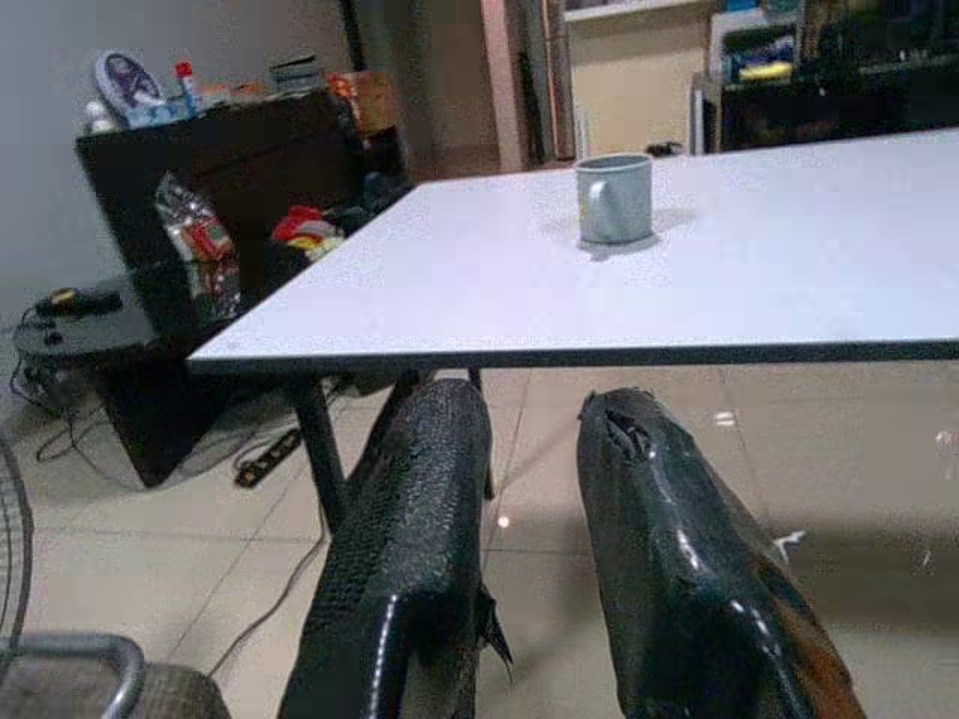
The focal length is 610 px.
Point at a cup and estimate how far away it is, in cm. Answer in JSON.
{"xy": [615, 183], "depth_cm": 60.5}
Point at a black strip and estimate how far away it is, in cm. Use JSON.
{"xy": [863, 351], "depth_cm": 40.9}
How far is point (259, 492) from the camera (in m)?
1.375
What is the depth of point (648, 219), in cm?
64.5
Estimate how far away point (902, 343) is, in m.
0.400
